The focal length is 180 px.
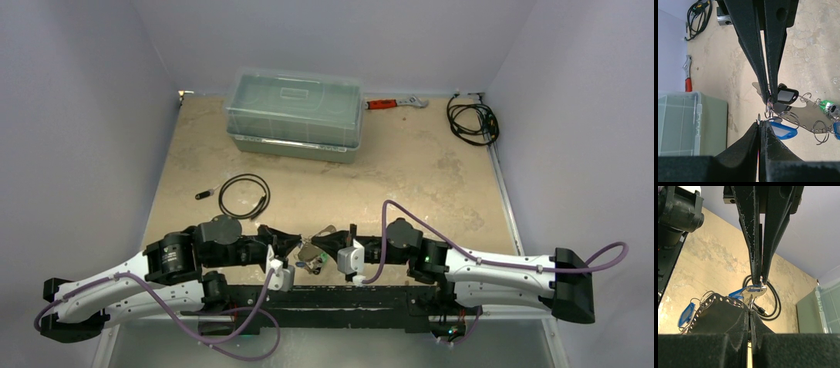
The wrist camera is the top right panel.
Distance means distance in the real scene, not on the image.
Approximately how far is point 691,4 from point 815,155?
2.841 feet

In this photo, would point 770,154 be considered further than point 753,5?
No

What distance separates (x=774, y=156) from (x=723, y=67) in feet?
1.913

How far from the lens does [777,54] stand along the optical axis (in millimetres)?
139

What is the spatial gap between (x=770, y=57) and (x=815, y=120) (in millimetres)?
87

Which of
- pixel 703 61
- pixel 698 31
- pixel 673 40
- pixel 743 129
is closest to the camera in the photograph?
pixel 743 129

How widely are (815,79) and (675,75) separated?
68.4 centimetres

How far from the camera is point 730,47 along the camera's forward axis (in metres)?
0.630

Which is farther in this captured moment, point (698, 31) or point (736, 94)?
point (698, 31)

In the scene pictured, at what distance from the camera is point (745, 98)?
52.9cm

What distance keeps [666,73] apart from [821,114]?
2.602ft

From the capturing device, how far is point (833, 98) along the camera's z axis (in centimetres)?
33.8

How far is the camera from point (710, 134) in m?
0.509

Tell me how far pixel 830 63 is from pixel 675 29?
82.4 centimetres

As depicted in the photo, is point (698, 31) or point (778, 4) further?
point (698, 31)

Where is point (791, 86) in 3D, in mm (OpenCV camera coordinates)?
(103, -11, 419)

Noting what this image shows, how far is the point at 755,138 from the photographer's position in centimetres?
11.3

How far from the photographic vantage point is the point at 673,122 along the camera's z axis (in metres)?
0.454

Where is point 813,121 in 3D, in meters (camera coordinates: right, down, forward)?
(0.068, 0.032, 0.177)

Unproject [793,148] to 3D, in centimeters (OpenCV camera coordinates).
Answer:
(10.1, 13.1, 38.6)

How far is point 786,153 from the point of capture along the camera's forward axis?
0.280 feet

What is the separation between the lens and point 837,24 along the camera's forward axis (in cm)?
35.8

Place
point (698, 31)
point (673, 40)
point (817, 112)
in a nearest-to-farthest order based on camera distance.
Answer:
point (817, 112)
point (698, 31)
point (673, 40)
